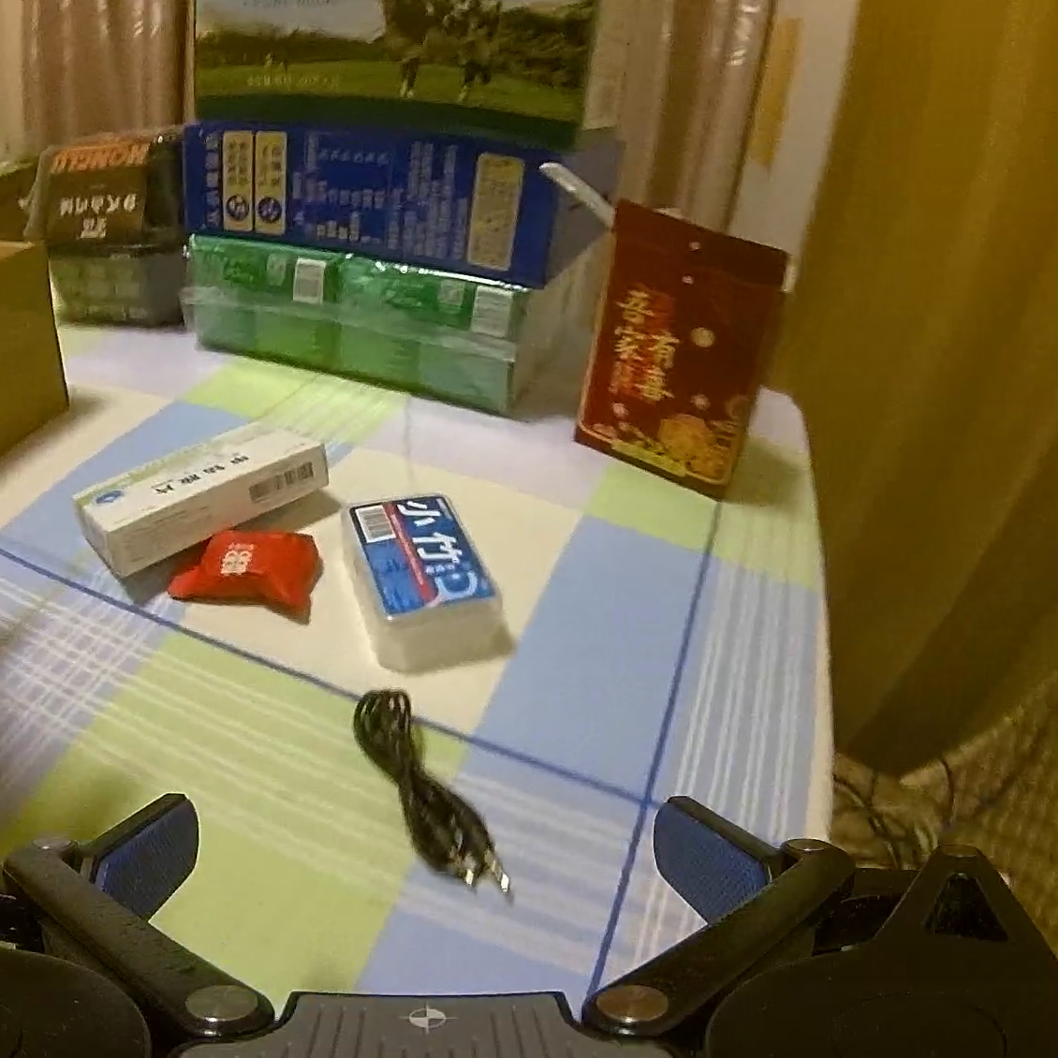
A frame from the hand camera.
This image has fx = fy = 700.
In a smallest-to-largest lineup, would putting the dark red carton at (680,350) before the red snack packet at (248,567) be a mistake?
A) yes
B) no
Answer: A) yes
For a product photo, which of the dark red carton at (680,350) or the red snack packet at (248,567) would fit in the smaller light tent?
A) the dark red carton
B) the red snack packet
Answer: B) the red snack packet
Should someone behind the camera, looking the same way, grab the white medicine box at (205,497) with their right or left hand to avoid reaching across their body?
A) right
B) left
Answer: B) left
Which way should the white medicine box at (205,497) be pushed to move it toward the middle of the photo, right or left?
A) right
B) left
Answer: A) right
